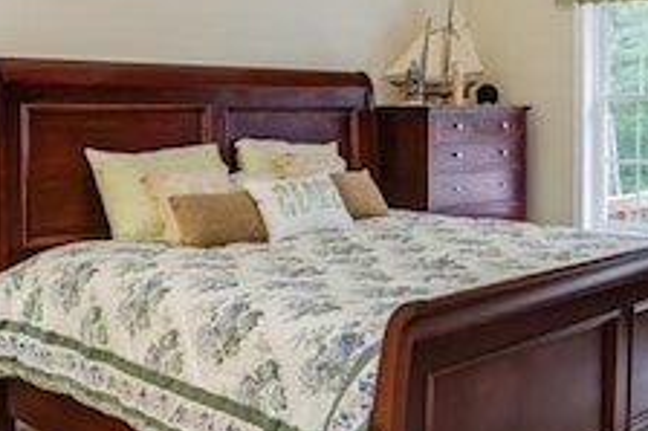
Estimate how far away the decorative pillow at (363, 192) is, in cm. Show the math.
Edges: (349, 169), (372, 218)
True size ~ 25.4 cm
Size in the image = sqrt((372 - 349)**2 + (218 - 169)**2) = 54 px
Focal length ~ 900 px
Depth = focal length * true size / size in the image = 900 * 25.4 / 54 = 423.3 cm
